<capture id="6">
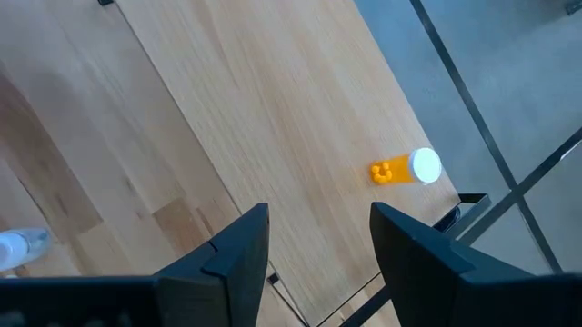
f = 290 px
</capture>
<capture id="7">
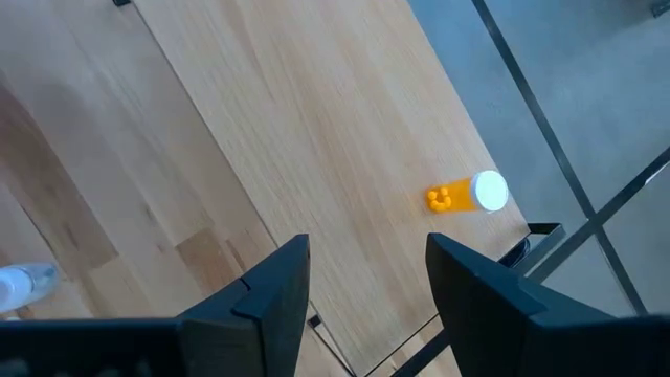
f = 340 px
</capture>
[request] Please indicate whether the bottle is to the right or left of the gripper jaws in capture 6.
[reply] Left.
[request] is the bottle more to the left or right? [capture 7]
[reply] Left.
